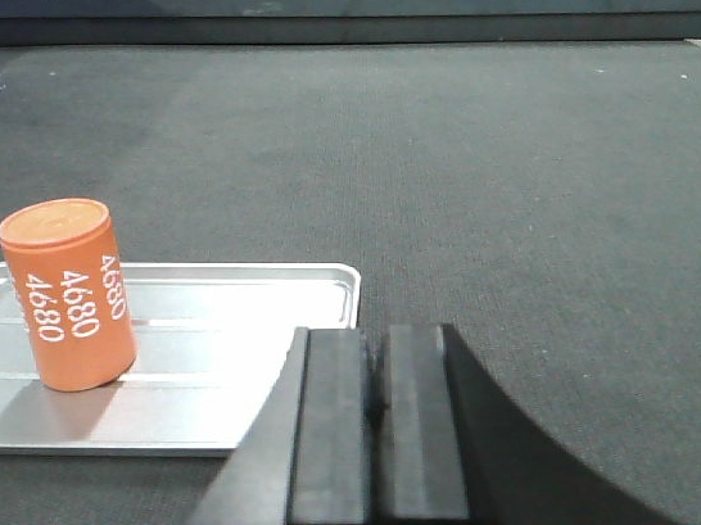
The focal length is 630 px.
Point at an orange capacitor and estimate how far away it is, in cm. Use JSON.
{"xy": [60, 252], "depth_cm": 27.9}
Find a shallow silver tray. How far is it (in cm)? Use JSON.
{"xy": [215, 325], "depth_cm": 35.3}
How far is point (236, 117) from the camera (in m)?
0.681
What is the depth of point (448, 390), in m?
0.092
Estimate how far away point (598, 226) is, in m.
0.451
